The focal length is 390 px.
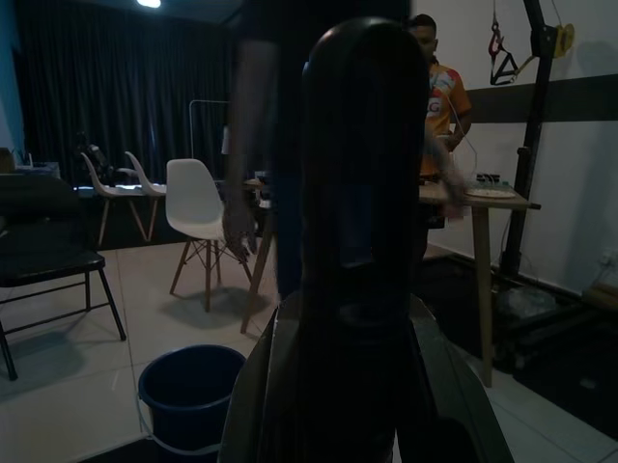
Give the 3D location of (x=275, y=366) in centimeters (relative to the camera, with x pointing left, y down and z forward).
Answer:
(0.6, 2.6, 7.4)

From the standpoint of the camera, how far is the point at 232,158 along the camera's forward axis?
911 mm

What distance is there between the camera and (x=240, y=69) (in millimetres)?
897

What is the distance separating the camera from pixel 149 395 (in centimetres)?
97.9

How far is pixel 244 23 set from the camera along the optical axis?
2.947 feet

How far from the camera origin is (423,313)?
83 millimetres

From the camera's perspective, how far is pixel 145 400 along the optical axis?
3.064ft

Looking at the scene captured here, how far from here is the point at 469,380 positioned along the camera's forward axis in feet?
0.281

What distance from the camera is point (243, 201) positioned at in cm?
94.8

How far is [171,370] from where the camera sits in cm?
112.3

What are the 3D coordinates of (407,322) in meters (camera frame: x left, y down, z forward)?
(-0.018, 0.018, 0.075)
